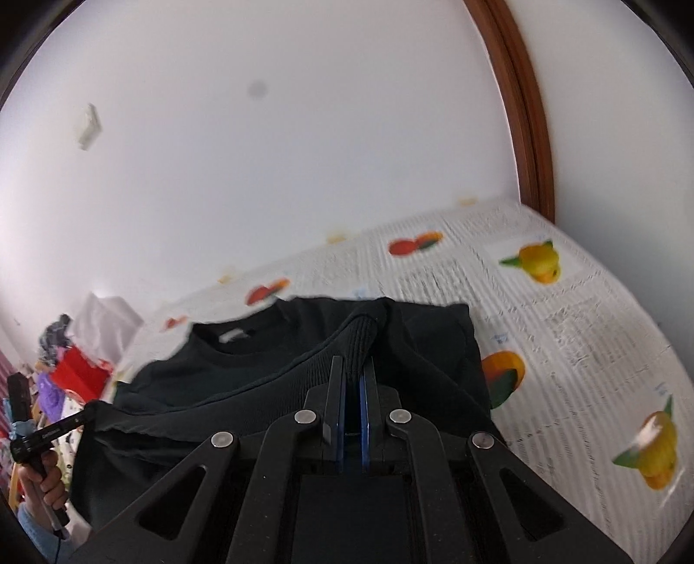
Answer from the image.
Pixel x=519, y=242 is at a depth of 286 mm.
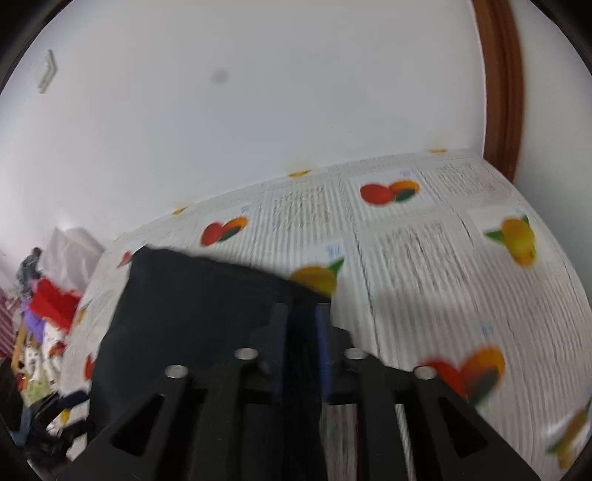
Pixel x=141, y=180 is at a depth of 365 mm.
